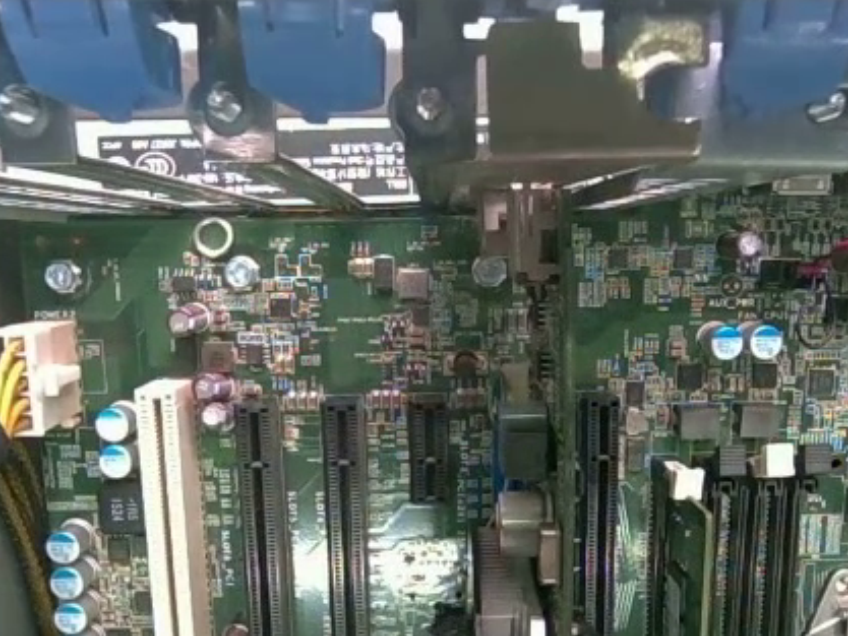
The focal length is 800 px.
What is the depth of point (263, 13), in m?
0.066
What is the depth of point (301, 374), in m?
0.195
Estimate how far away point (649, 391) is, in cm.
19.9
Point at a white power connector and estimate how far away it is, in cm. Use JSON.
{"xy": [47, 340], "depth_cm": 17.6}
